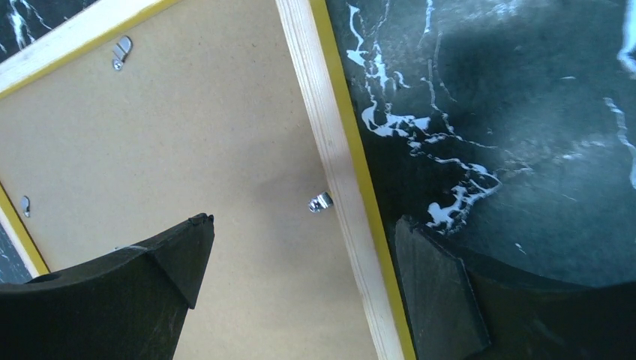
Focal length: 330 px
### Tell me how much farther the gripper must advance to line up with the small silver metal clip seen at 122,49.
Around 10.5 cm.

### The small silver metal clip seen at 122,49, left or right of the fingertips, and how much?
Left 10.9 cm.

